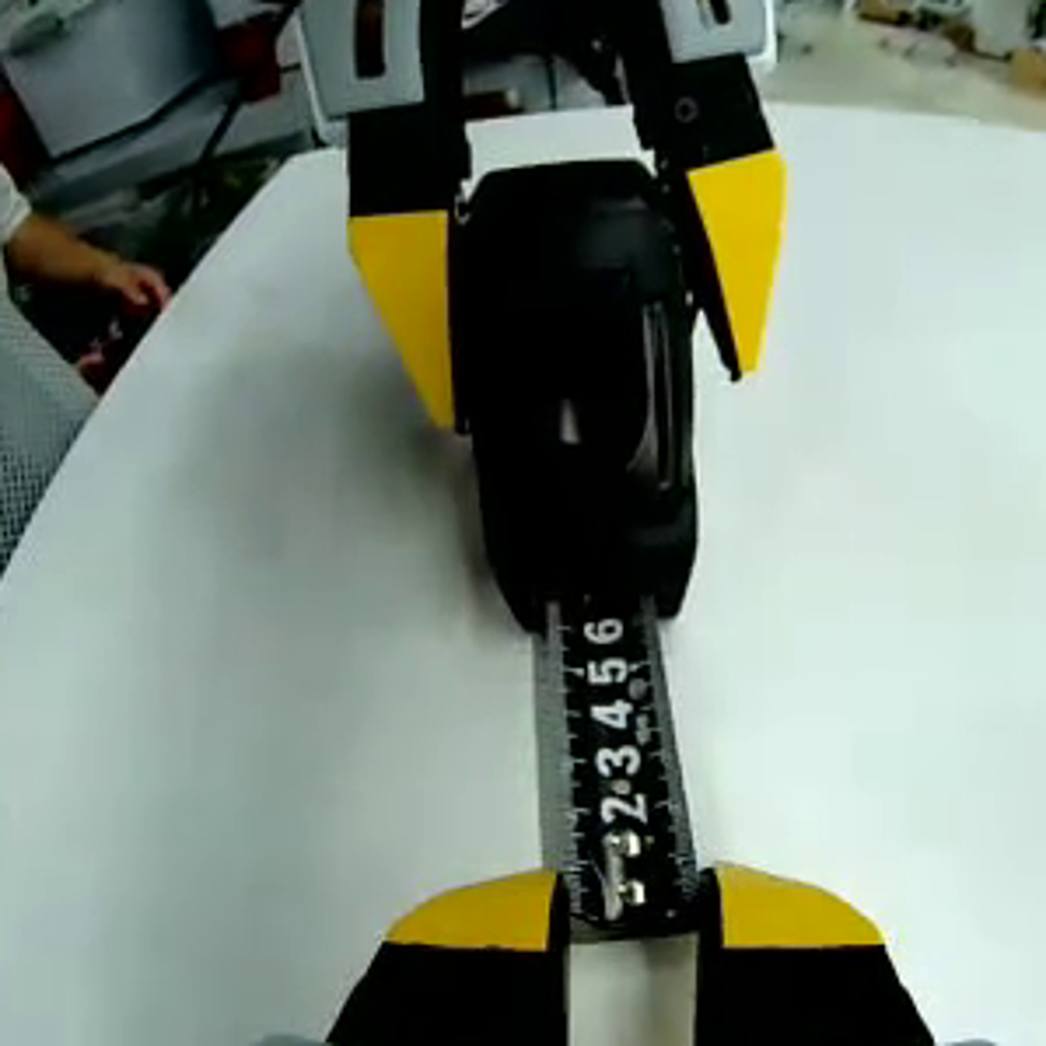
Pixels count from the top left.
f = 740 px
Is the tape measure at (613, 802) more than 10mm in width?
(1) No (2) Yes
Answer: (2)
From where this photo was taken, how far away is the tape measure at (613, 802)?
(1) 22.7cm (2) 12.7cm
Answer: (2)
